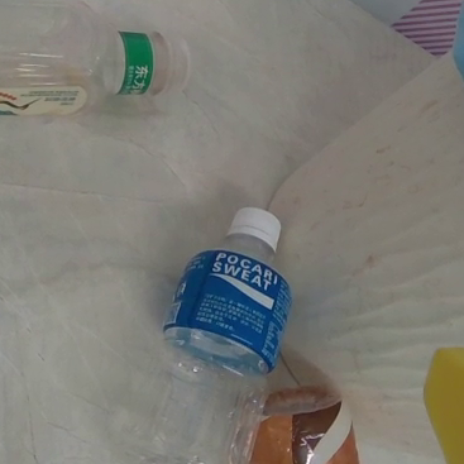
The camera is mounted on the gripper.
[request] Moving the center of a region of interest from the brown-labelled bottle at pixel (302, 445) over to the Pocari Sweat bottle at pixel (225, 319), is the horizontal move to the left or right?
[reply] left
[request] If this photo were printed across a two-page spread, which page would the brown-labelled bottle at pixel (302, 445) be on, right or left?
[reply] right
